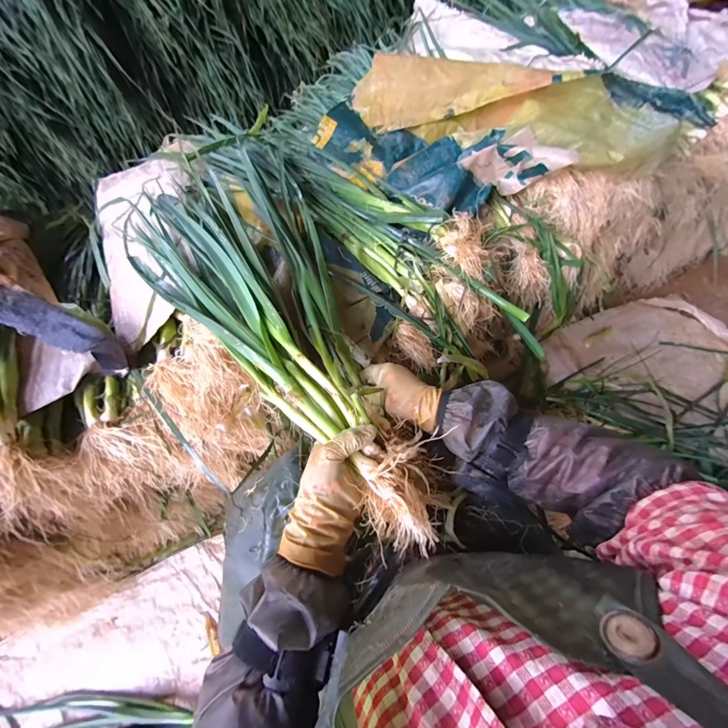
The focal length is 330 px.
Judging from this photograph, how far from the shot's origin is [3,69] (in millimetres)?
854

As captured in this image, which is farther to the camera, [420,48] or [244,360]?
[420,48]

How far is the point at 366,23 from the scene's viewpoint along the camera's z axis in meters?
1.14

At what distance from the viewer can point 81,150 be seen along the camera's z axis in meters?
1.01

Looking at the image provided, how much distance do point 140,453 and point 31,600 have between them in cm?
26.1

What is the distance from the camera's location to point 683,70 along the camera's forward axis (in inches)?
27.82

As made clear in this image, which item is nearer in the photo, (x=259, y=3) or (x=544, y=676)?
(x=544, y=676)

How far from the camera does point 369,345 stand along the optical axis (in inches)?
20.22

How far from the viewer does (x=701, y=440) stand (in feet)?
2.60

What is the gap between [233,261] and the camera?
1.436 feet

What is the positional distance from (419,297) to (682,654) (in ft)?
1.54

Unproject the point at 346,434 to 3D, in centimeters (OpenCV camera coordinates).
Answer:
(-1.8, 7.3, 33.9)

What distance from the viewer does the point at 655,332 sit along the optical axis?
38.51 inches

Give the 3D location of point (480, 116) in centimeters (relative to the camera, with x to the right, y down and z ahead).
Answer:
(21.1, -44.9, 59.6)

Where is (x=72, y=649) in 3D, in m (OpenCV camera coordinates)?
(-0.591, 0.578, 0.667)

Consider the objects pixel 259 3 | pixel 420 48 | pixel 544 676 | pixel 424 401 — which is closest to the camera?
pixel 544 676

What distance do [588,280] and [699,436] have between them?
0.52 m

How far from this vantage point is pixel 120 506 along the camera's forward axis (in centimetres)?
52.3

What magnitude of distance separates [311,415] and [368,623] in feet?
0.65

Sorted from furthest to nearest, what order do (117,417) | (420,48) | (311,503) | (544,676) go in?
1. (420,48)
2. (117,417)
3. (311,503)
4. (544,676)

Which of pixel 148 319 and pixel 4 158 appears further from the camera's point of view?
pixel 4 158

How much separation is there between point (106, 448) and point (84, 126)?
1083mm

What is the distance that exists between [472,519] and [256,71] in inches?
57.62
